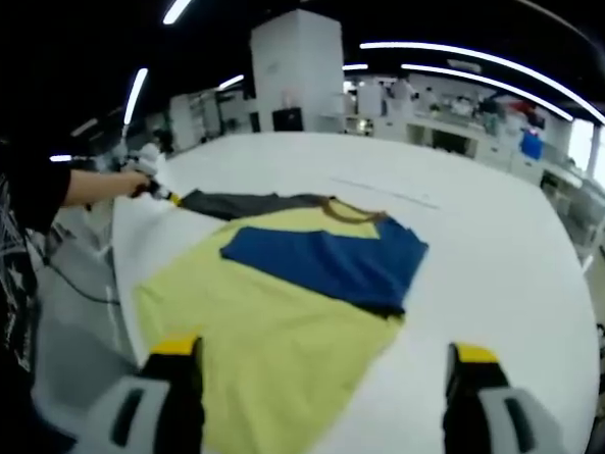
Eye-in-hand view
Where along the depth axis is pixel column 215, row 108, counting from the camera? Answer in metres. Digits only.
5.079

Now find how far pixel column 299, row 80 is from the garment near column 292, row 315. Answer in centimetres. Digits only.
299.7

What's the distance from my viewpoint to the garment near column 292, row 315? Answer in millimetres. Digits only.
234

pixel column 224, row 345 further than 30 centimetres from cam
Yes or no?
No

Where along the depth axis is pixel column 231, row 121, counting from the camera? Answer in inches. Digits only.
212.9

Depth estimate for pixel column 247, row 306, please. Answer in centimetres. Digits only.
25.1

